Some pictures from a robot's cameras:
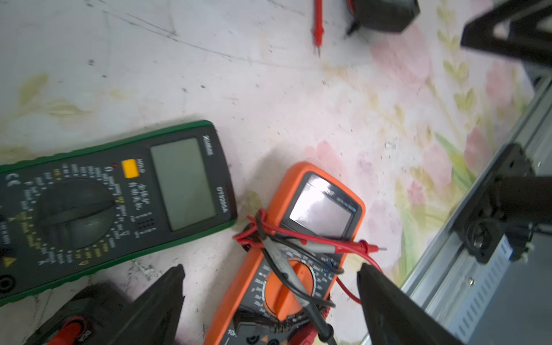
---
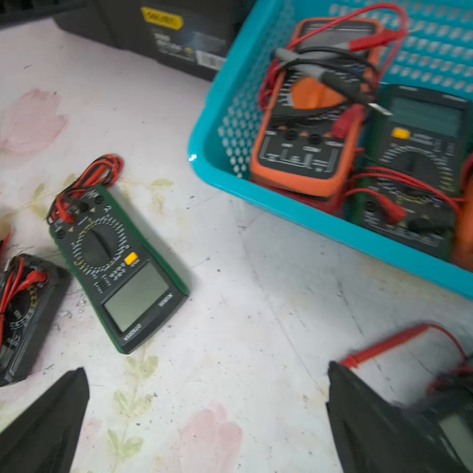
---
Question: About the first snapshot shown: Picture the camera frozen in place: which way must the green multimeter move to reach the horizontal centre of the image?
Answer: Right.

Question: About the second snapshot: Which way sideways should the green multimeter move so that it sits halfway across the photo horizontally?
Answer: Right.

